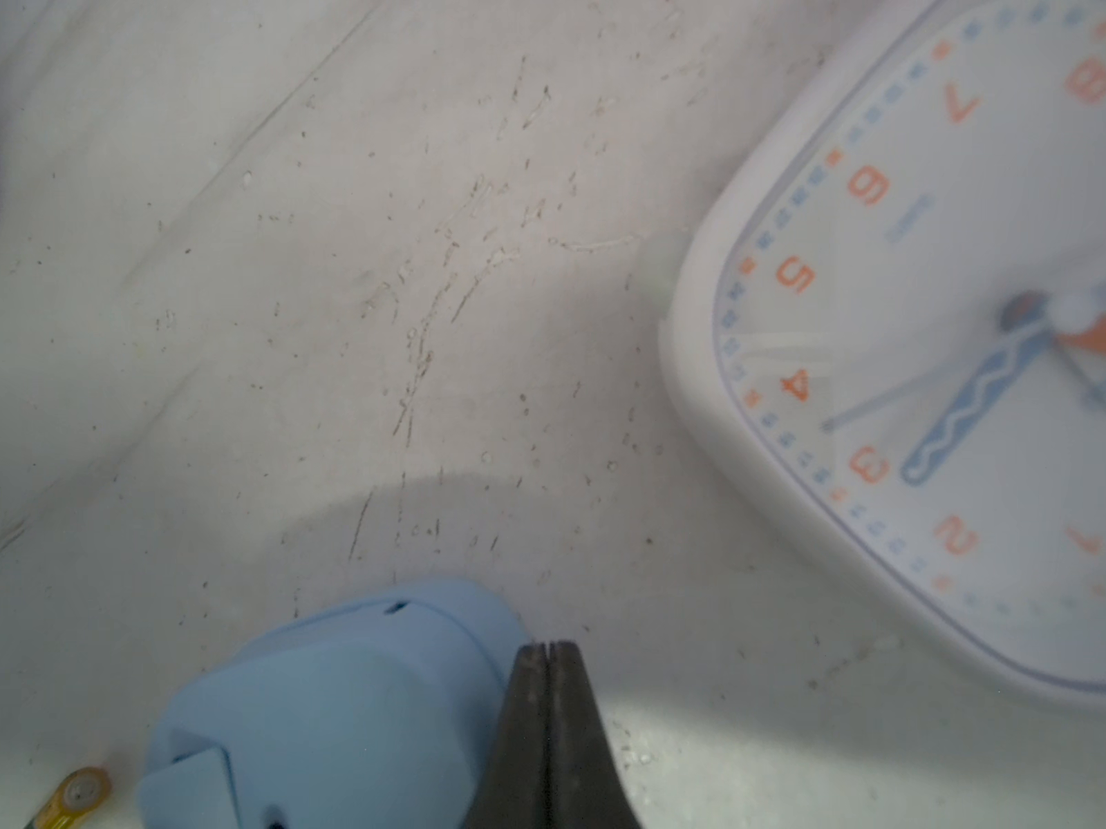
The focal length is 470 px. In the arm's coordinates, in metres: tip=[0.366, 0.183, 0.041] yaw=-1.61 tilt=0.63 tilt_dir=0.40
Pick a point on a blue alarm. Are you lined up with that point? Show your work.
Blue alarm: at (334, 704)
Going straight down, the gripper lands at: (575, 626)
Offset right in the picture ≈ -0.039 m
Offset up in the picture ≈ -0.005 m
Picture right, in the arm's axes = (cos(yaw), sin(yaw)) = (cos(-1.61), sin(-1.61)) = (-0.039, -0.999)
Picture up, in the arm's axes = (-sin(yaw), cos(yaw)) = (0.999, -0.039)
Move = offset right × picture right + offset up × picture up = -0.039 × (-0.039, -0.999) + (-0.005) × (0.999, -0.039) = (-0.003, 0.039) m
Target = tip + move = (0.366, 0.183) + (-0.003, 0.039) = (0.363, 0.222) m
Length of the move = √((-0.003)² + 0.039²) = 0.039 m
Lined up (within 0.02 m)? 0.039 ≥ 0.02, so no
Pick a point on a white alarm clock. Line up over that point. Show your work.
White alarm clock: at (965, 322)
Going straight down, the gripper lands at: (575, 626)
Offset right in the picture ≈ 0.070 m
Offset up in the picture ≈ 0.060 m
Picture right, in the arm's axes = (cos(yaw), sin(yaw)) = (cos(-1.61), sin(-1.61)) = (-0.039, -0.999)
Picture up, in the arm's axes = (-sin(yaw), cos(yaw)) = (0.999, -0.039)
Move = offset right × picture right + offset up × picture up = 0.070 × (-0.039, -0.999) + 0.060 × (0.999, -0.039) = (0.057, -0.072) m
Target = tip + move = (0.366, 0.183) + (0.057, -0.072) = (0.423, 0.111) m
Length of the move = √(0.057² + (-0.072)²) = 0.092 m
Lined up already (within 0.02 m)? 0.092 ≥ 0.02, so no
